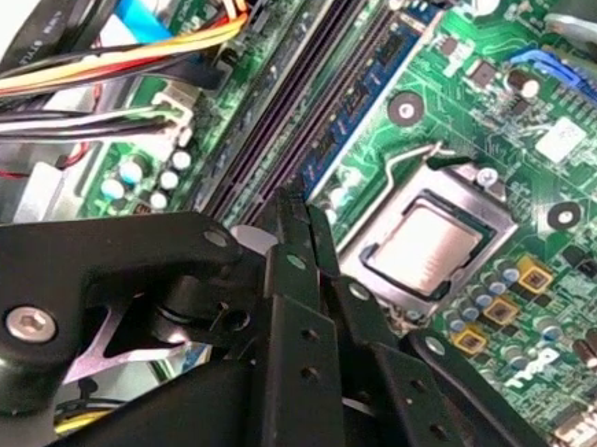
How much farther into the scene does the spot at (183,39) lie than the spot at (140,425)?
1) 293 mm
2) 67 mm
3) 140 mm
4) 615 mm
2)
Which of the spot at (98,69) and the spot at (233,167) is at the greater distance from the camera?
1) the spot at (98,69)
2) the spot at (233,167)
2)
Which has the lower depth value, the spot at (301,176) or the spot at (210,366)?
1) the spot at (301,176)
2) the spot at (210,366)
2)
